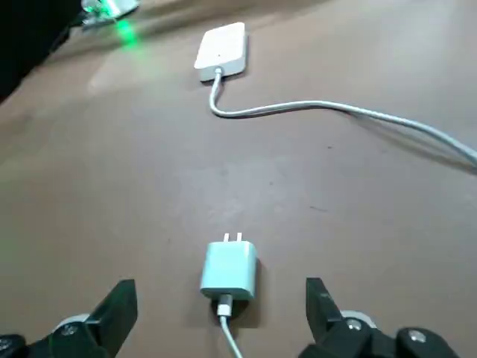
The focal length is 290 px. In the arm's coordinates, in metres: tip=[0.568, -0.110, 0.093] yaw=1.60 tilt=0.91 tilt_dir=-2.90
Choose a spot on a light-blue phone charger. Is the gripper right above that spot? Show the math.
Light-blue phone charger: pixel (228, 268)
Spot straight below the gripper: (261, 332)
Error right in the image ≈ -0.020 m
Error up in the image ≈ 0.043 m
Image right, in the arm's axes = (cos(yaw), sin(yaw)) = (cos(1.60), sin(1.60)) = (-0.029, 1.000)
Image up, in the arm's axes = (-sin(yaw), cos(yaw)) = (-1.000, -0.029)
Move = error right × image right + error up × image up = -0.020 × (-0.029, 1.000) + 0.043 × (-1.000, -0.029) = (-0.042, -0.021) m
Target = tip + move = (0.568, -0.110) + (-0.042, -0.021) = (0.526, -0.131) m
Distance to move = √((-0.042)² + (-0.021)²) = 0.047 m
Lined up (within 0.02 m)? 0.047 ≥ 0.02, so no
